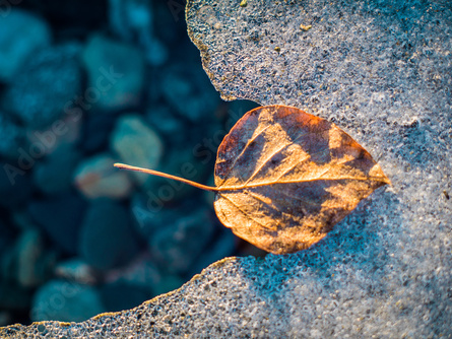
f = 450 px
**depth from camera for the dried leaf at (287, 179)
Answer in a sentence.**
Seen from the camera, the dried leaf at (287, 179) lies at a depth of 13.5 cm.

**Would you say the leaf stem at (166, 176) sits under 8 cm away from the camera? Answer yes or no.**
No.

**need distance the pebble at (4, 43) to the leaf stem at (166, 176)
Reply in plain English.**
Straight-line distance, the pebble at (4, 43) to the leaf stem at (166, 176): 10.3 cm.

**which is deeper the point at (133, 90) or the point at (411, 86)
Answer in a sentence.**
Of the point at (133, 90) and the point at (411, 86), the one with the larger depth is the point at (133, 90).

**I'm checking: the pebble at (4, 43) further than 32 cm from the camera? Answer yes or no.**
No.

